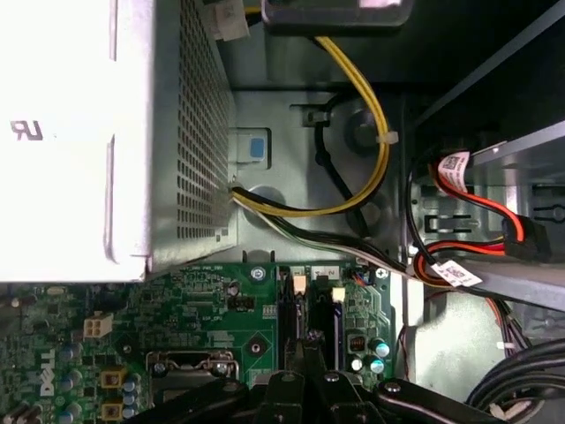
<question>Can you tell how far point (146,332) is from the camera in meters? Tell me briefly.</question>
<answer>Roughly 0.205 m from the viewpoint.</answer>
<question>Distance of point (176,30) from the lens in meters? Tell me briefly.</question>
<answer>Roughly 0.084 m from the viewpoint.</answer>
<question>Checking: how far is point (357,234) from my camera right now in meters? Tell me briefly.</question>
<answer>I'd say 0.219 m.</answer>
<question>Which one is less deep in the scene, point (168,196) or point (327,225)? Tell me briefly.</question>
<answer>Point (168,196) is the nearer one.</answer>
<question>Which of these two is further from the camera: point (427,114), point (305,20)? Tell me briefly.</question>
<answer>Point (427,114).</answer>
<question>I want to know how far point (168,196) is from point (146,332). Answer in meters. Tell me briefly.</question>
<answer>0.155 m or so.</answer>
